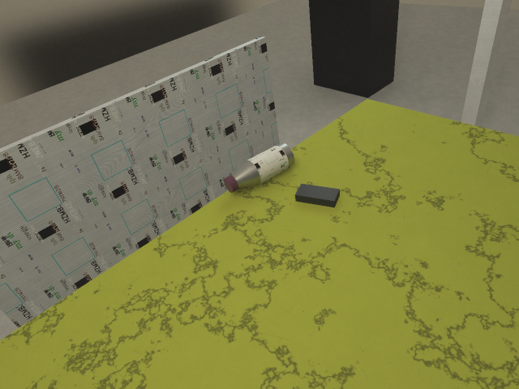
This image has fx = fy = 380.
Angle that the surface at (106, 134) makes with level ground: 90 deg
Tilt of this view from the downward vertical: 52 deg
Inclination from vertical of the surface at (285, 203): 90 deg
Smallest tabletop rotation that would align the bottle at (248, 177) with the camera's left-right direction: 36 deg
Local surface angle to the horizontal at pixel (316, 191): 0 deg
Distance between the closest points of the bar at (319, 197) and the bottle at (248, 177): 5.8 centimetres
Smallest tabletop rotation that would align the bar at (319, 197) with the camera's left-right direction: 24 deg
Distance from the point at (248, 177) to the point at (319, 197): 13.3 centimetres
